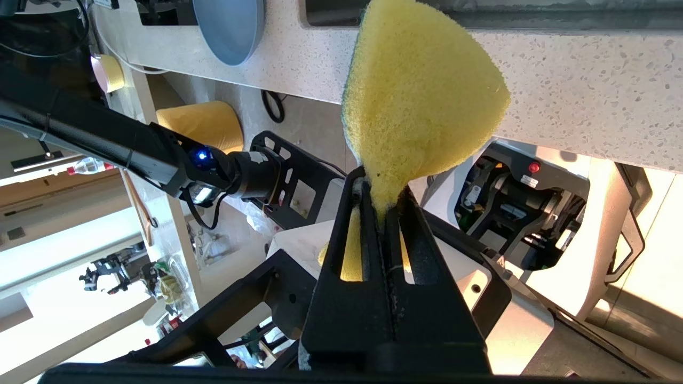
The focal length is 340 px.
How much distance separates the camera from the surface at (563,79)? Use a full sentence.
The surface at (563,79) sits 0.30 m from the camera.
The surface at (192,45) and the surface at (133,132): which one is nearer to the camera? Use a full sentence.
Of the surface at (133,132) and the surface at (192,45), the one nearer the lens is the surface at (133,132).
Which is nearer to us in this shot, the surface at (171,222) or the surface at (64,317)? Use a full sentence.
Weighing the surface at (171,222) against the surface at (64,317) for camera distance, the nearer is the surface at (171,222).
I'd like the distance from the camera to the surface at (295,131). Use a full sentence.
In camera coordinates, the surface at (295,131) has a depth of 2.01 m.
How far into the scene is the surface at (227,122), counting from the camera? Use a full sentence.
In camera coordinates, the surface at (227,122) has a depth of 2.27 m.
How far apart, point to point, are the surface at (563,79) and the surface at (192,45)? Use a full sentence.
The actual distance between the surface at (563,79) and the surface at (192,45) is close to 0.70 m.
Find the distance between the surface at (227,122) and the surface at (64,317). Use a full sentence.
The direct distance between the surface at (227,122) and the surface at (64,317) works out to 3.23 m.
